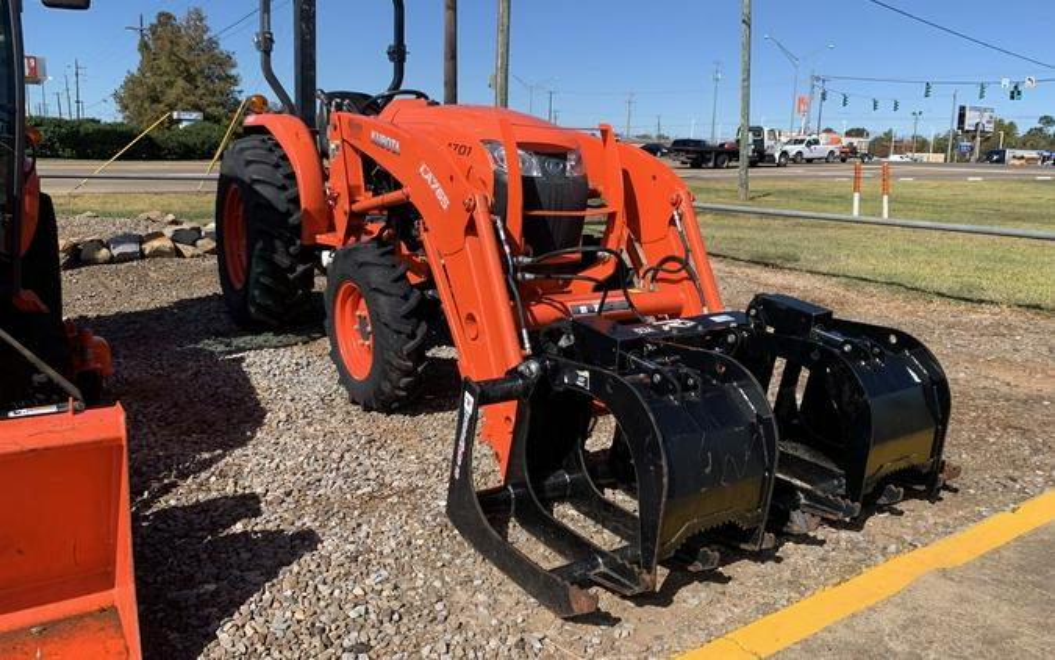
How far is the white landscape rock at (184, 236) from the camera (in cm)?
1078.1
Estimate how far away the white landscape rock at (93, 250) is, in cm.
1002.3
